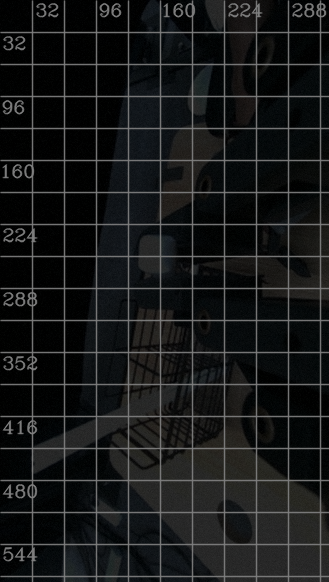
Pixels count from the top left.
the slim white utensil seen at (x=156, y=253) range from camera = 8.5cm.
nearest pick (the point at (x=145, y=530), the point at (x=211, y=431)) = The point at (x=211, y=431).
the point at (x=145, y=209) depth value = 144.2cm.
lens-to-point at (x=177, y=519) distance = 43.8cm.
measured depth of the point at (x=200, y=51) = 124.1cm.
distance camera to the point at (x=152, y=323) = 49.0cm.
